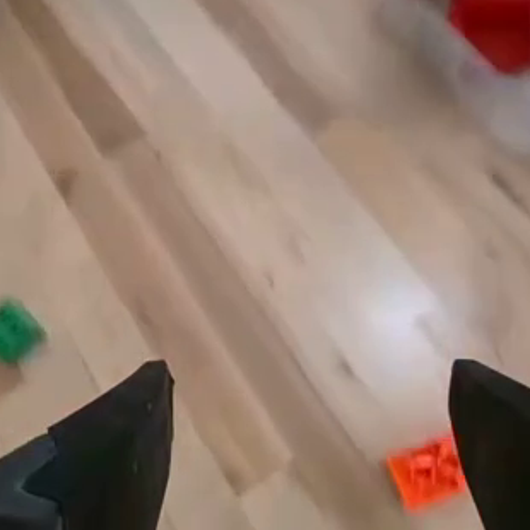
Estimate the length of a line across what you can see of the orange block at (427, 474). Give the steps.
Real span ≈ 3.0 cm
Endpoints: (418, 449), (437, 501)
Apparent span = √((437 − 418)² + (501 − 449)²) = 55 px
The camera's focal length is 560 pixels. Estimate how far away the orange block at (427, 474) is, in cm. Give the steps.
Distance from the camera = focal length × real span / apparent span = 560 × 3.0 / 55 = 30.5 cm
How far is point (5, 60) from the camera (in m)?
0.468
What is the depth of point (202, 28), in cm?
43.9
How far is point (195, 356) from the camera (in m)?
0.371
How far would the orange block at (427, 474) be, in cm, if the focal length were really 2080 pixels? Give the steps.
Distance from the camera = focal length × real span / apparent span = 2080 × 3.0 / 55 = 113.5 cm
